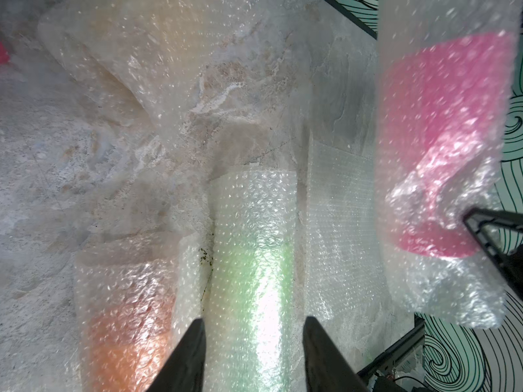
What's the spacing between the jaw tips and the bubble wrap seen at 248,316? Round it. 6 in
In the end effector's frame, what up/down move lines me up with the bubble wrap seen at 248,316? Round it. down by 5 in
